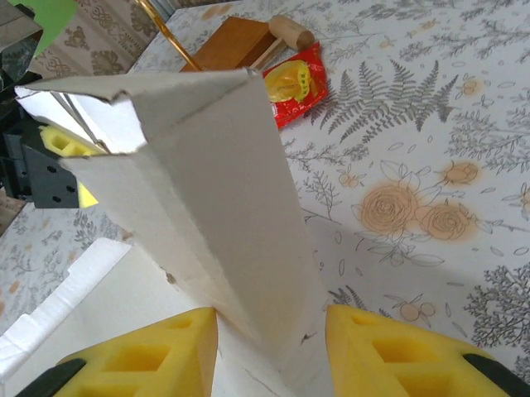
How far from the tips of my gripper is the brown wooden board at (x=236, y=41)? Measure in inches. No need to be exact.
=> roughly 18 inches
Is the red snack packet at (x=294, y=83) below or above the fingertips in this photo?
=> above
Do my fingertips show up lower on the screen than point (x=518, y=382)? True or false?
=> false
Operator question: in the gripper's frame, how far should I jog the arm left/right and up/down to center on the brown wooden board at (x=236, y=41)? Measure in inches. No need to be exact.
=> left by 2 inches / up by 3 inches
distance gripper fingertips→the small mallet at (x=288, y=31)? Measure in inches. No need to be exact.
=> roughly 15 inches
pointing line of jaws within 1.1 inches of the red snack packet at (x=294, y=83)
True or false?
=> false
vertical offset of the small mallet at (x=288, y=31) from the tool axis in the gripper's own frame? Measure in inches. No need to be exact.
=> up by 4 inches
